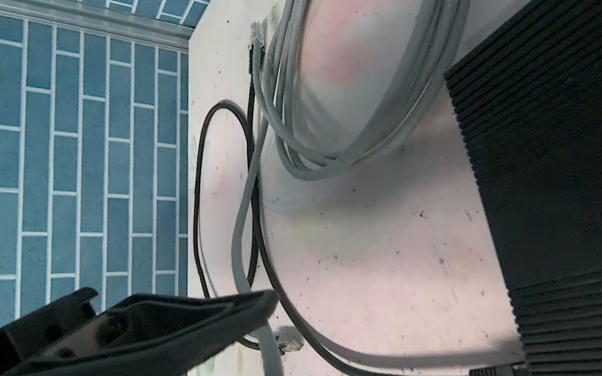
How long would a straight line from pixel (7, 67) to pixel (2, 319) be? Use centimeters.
36.9cm.
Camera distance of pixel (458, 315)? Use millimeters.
197mm.
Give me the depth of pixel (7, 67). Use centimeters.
60.6cm.
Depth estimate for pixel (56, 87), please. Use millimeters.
639mm.
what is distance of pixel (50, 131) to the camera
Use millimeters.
625mm.
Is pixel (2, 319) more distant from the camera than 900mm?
Nope.
